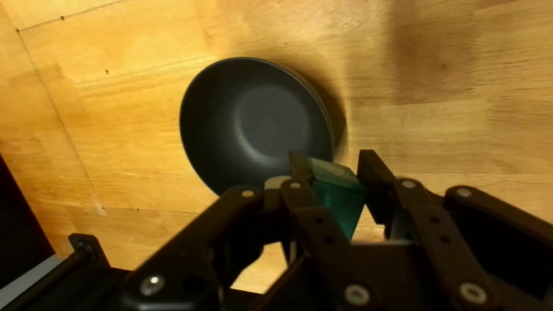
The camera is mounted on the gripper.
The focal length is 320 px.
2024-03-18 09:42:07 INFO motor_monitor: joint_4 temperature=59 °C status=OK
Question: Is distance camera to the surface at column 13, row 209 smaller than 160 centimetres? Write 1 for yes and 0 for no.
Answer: 1

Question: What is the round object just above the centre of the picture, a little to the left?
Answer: It is a dark, empty bowl.

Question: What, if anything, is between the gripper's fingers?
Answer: A green, block-like object is between the gripper's fingers.

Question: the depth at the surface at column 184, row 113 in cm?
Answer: 36.3 centimetres

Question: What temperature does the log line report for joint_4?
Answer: The log line reports 59 °C for joint_4.

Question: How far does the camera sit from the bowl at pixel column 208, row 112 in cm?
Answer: 38.0 centimetres

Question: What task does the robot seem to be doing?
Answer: Placing a green object in a bowl

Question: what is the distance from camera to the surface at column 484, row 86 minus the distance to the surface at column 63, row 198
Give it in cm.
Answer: -33.9 centimetres

